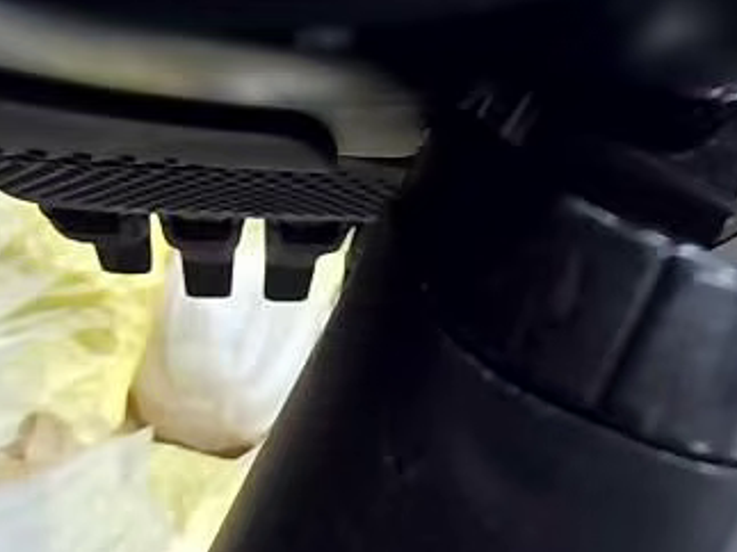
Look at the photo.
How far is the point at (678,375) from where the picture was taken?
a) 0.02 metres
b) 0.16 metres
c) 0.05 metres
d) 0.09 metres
c
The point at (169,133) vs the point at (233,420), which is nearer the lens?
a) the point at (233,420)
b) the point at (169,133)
b
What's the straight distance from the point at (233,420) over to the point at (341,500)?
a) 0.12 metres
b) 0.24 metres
b
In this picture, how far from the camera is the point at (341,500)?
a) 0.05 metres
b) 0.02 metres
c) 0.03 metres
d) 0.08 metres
a
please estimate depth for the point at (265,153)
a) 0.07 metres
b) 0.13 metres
a
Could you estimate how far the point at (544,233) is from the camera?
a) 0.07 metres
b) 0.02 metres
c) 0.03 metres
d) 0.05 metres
d
